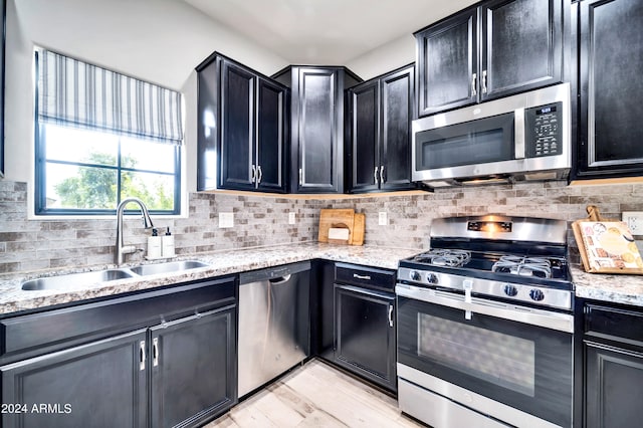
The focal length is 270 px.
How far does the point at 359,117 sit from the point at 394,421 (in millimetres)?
2236

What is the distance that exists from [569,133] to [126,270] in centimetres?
255

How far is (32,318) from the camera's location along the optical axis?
1034 mm

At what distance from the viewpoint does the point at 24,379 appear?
3.36ft

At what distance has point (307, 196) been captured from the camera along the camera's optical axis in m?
2.66

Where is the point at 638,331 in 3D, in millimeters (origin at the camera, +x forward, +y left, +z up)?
(1074, -1259, -465)

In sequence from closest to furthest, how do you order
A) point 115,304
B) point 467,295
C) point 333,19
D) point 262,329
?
1. point 115,304
2. point 467,295
3. point 262,329
4. point 333,19

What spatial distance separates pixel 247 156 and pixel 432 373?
1.90 meters

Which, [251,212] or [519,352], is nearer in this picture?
[519,352]

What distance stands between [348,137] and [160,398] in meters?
2.20

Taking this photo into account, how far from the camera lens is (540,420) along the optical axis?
4.12 feet

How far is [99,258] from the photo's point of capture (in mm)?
1651

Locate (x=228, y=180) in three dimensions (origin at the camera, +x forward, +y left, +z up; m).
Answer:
(1.95, 0.67, 0.24)

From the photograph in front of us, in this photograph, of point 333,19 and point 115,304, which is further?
point 333,19

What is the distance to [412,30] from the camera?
7.79 ft

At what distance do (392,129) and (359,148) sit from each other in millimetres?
333

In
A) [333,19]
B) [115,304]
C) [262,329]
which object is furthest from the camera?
[333,19]

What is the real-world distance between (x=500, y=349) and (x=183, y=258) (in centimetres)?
200

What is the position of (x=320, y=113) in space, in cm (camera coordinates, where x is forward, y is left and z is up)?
(239, 0, 89)

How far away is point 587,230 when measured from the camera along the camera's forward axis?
4.88ft

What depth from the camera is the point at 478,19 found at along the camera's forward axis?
166 cm

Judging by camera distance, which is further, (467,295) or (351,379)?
(351,379)

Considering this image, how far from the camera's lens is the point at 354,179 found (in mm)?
2402
